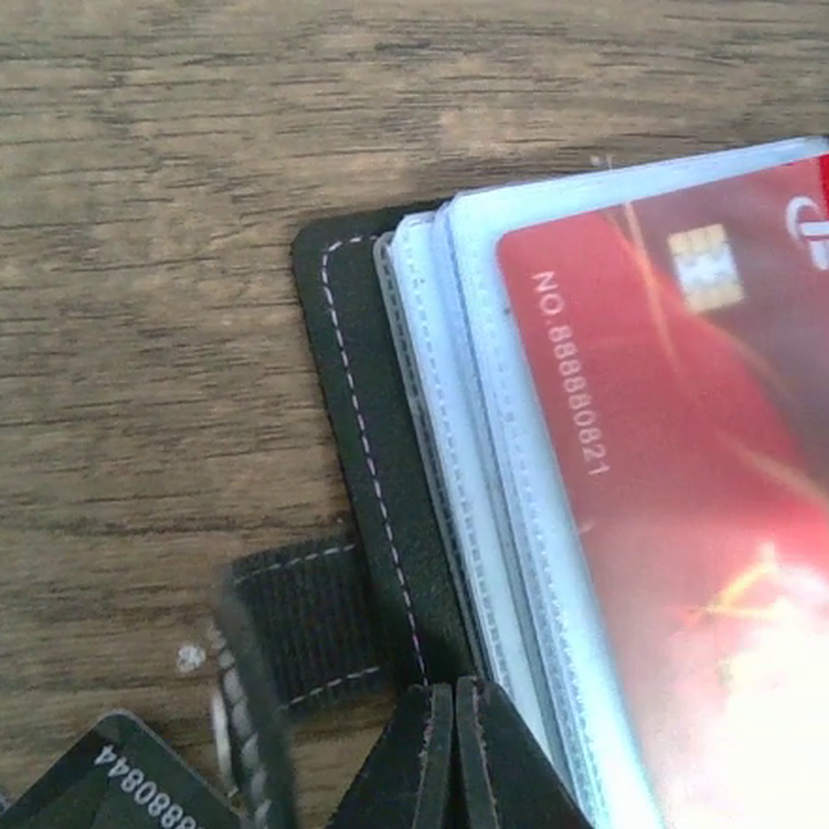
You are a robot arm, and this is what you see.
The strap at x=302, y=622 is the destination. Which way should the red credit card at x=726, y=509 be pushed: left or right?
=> left
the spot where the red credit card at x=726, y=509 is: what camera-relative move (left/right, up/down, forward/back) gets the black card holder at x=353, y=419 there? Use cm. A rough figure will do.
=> 5 right, 1 down, 0 back
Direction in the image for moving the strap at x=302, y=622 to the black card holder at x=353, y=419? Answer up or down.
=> up
